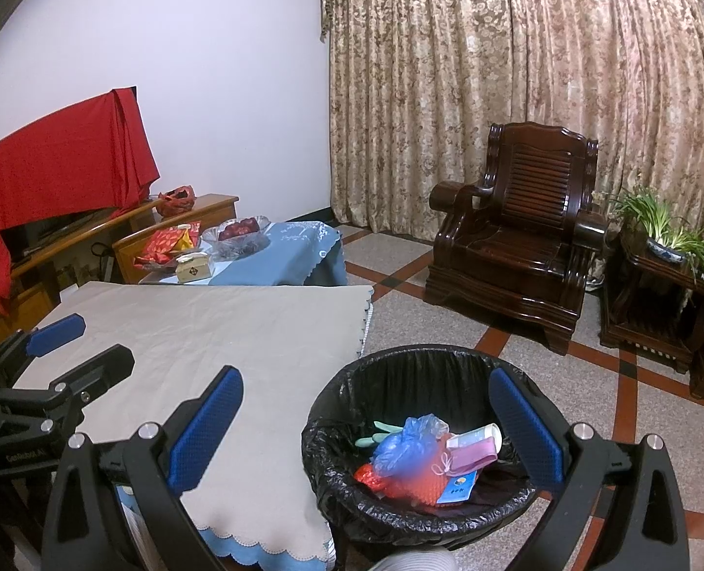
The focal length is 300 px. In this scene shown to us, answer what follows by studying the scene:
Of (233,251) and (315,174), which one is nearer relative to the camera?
(233,251)

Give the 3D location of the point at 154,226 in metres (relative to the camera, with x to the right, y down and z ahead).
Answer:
(-1.077, -0.316, 1.346)

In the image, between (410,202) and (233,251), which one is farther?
(410,202)

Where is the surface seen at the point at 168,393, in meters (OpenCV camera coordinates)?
(-0.346, 0.200, 0.459)

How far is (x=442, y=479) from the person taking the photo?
365 millimetres

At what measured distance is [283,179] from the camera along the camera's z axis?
2.385 meters

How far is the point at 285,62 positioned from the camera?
194.8cm

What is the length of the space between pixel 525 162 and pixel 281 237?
1.440 m

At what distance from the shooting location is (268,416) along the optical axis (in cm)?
42.3

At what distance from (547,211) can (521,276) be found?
0.598m

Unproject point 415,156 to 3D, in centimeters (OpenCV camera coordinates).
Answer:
(48.8, -100.6, 214.7)

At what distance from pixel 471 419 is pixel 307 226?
100.3 centimetres

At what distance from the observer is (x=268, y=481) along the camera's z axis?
325 mm

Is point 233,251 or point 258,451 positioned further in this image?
point 233,251

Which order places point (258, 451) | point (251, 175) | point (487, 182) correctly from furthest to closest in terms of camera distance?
1. point (251, 175)
2. point (487, 182)
3. point (258, 451)

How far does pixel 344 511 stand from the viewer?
264mm

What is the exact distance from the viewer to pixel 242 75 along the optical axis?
173.9 centimetres

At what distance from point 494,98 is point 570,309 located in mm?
1412

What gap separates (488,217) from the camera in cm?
163.4

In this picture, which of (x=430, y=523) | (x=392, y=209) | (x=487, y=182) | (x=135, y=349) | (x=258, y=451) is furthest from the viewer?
(x=392, y=209)

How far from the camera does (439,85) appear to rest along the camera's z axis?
1.754 metres

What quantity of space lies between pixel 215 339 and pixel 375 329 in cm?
90.1

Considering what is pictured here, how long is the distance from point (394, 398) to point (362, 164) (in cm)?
235.7
